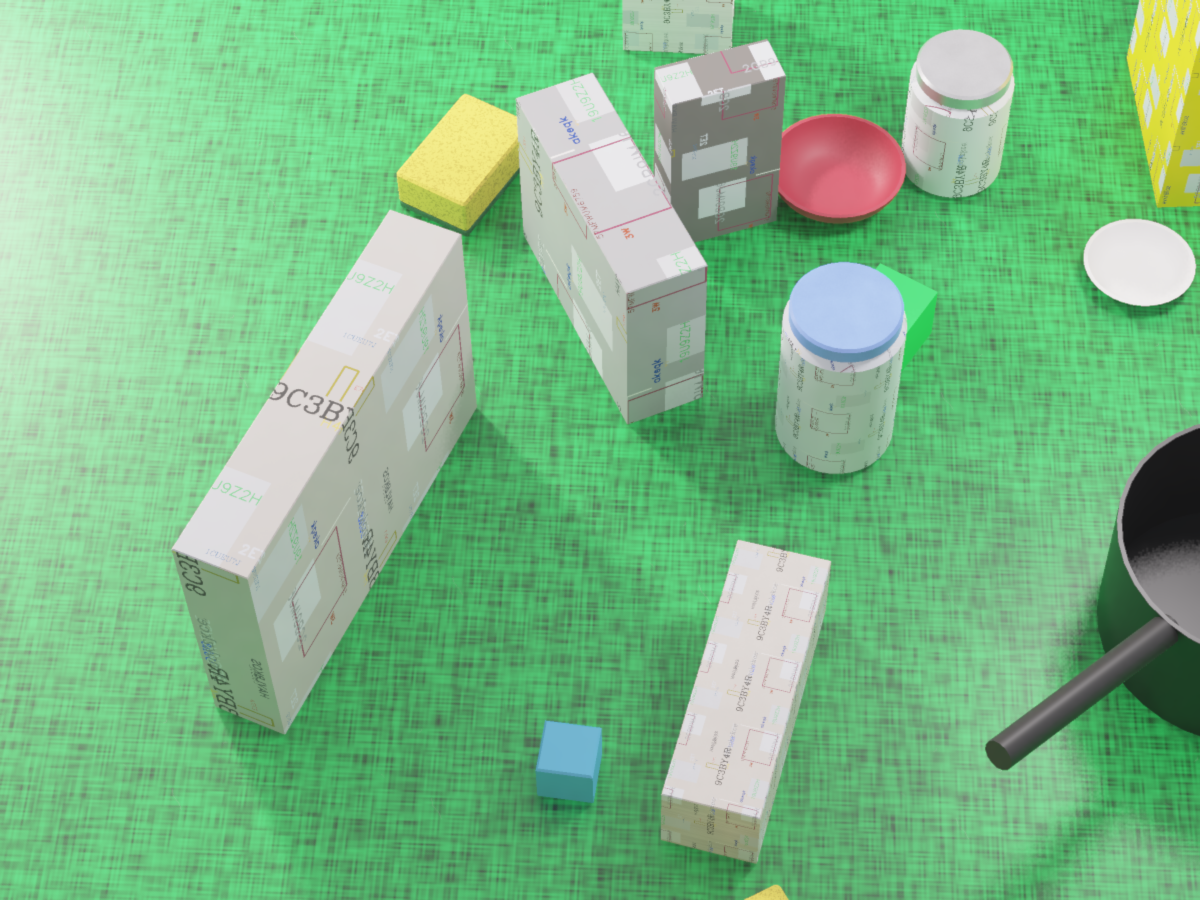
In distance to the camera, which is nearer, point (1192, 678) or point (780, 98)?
point (1192, 678)

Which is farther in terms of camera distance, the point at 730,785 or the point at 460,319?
the point at 460,319

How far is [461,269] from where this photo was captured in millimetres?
1798

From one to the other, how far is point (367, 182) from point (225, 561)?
53.6 centimetres

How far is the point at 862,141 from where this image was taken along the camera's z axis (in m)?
2.069

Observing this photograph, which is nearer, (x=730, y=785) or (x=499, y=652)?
(x=730, y=785)

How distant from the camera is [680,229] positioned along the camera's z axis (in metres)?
1.831

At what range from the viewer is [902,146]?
2.056m

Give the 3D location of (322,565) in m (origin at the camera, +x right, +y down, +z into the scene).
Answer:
(-0.189, 0.078, 1.736)

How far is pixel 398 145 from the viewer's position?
209.3cm

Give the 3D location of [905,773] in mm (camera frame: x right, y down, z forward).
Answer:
(210, 223, 1760)

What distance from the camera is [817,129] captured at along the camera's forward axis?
6.789 ft

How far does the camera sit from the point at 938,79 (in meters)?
1.967

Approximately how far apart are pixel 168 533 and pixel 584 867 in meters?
0.409

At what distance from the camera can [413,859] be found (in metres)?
1.727

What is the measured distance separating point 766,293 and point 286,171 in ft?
1.335

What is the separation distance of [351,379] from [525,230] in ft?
1.195
